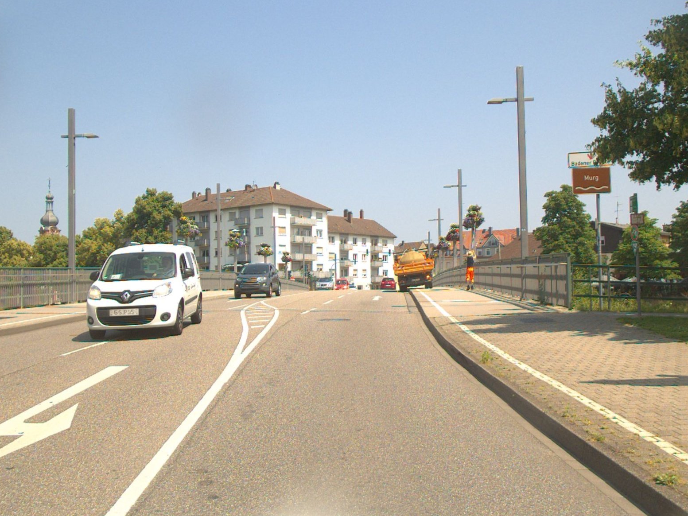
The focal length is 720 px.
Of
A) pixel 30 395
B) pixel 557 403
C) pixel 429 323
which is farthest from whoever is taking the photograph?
pixel 429 323

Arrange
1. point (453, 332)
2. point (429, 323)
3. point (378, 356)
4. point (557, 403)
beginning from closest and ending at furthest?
point (557, 403), point (378, 356), point (453, 332), point (429, 323)

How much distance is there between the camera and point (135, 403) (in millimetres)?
7225

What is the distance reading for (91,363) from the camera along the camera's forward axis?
1004 cm

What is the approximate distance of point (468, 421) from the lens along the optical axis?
6702 millimetres

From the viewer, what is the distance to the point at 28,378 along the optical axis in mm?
9029

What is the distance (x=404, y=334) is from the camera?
45.7 ft

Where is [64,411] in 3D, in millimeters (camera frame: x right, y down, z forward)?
(-2696, 1411, 6888)

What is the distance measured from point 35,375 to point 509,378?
6.01m

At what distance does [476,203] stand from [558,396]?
98.6 ft

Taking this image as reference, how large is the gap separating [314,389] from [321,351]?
298 centimetres

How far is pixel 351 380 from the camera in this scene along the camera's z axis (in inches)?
342

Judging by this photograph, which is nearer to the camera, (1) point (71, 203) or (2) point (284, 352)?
(2) point (284, 352)

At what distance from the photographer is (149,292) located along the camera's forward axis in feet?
45.5

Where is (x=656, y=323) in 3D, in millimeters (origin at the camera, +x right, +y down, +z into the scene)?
(5370, 1078, 12352)

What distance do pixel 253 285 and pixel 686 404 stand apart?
28647mm

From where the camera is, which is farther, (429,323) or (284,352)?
(429,323)

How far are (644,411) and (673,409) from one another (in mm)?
243

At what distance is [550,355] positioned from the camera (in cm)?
969

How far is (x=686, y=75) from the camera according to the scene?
1199cm

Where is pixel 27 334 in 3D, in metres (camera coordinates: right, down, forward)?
(-6.92, 1.60, 15.60)

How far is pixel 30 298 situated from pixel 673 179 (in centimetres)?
1955

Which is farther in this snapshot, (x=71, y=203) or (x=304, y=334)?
(x=71, y=203)
